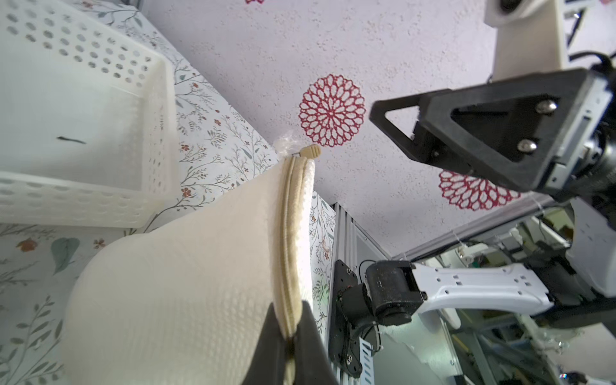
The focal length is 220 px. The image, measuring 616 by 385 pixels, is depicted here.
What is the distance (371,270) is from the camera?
37.4 cm

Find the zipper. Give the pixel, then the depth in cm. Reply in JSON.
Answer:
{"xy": [288, 234], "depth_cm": 9.2}

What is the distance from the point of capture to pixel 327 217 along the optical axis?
0.58 metres

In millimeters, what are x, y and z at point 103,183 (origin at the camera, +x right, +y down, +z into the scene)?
(-222, -8, 253)

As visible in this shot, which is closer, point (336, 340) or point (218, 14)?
point (336, 340)

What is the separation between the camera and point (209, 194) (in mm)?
353

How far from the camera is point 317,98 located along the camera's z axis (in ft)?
1.80

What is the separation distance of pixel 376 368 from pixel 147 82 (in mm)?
625

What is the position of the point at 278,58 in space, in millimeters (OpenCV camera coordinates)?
(-37, -301, 525)

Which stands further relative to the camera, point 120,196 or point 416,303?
point 416,303

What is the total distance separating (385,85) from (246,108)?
1.173 feet

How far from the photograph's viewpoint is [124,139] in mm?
299

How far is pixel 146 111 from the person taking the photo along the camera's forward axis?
1.103ft

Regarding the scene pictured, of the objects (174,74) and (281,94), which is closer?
(174,74)

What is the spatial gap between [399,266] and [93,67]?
560 millimetres

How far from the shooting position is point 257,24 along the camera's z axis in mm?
500

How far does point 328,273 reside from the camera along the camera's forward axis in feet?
1.51

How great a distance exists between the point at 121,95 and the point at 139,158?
0.11 m
